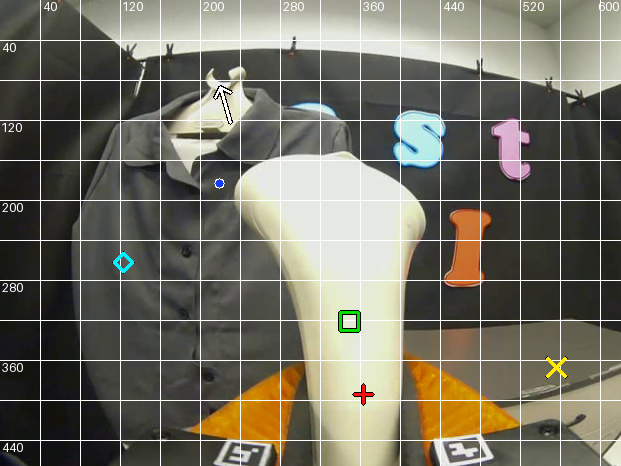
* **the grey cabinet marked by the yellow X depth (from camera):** 0.387 m.
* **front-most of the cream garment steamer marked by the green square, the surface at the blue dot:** The cream garment steamer marked by the green square.
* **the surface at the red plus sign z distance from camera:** 0.095 m.
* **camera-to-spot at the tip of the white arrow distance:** 0.487 m.
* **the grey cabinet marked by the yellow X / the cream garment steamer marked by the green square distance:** 0.548 m.
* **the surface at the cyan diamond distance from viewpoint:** 0.434 m.
